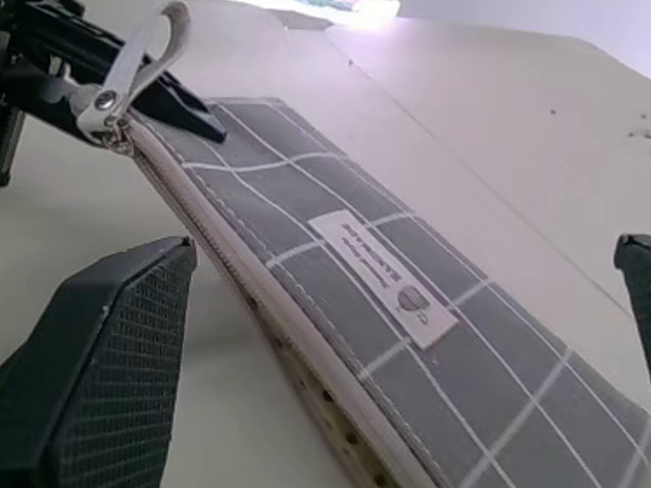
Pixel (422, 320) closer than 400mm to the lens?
yep
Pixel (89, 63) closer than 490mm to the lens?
yep
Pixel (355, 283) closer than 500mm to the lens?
yep
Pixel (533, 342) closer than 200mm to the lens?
nope
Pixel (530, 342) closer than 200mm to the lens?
nope
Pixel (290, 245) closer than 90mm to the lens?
nope
